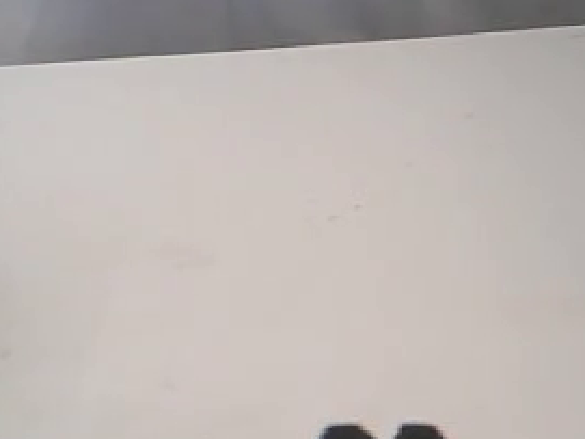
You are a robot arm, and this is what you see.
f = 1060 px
Query: Depth of point (521,288) from the viewer?
Result: 44.7 cm
Query: Depth of point (573,325) from the viewer?
Result: 42.2 cm
Query: distance from camera to point (536,396)?
Result: 38.9 cm
Query: From where the camera stands, is point (139,336) or point (547,178) closer?
Result: Point (139,336)
Query: How far from the camera would you say point (59,396) is?
Result: 42.0 cm
Query: Less than 30 cm between the lens and point (482,334)? (Y/N)
Result: N
